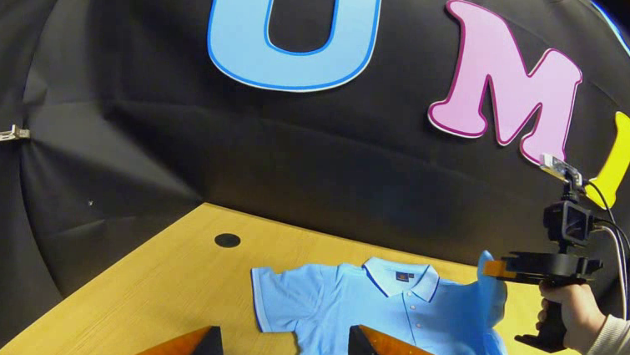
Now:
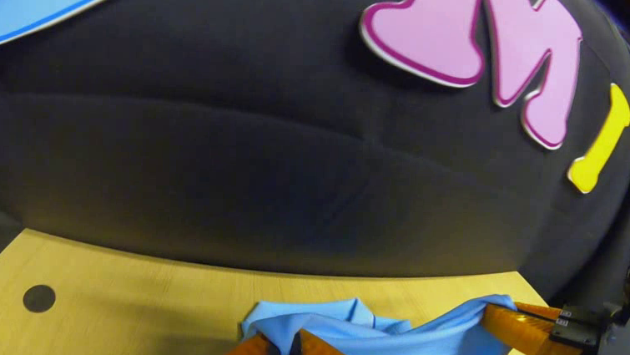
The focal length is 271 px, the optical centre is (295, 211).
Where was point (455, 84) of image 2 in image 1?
[471, 136]
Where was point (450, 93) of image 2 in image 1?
[469, 140]
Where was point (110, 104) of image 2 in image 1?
[326, 136]
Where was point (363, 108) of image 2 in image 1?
[430, 148]
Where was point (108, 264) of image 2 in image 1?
[278, 225]
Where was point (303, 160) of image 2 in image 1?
[405, 170]
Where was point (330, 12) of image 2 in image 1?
[416, 108]
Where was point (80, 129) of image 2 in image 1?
[305, 143]
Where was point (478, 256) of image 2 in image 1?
[511, 249]
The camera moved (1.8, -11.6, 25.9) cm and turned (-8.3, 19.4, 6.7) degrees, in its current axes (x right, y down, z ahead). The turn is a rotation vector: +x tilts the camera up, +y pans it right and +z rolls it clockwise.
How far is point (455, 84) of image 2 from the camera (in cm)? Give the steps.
Same point in image 1: (471, 136)
Lens distortion: too large to triangulate
Depth ≈ 15.9 cm
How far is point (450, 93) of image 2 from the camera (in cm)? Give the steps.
Same point in image 1: (469, 140)
Lens distortion: too large to triangulate
Depth ≈ 16.8 cm
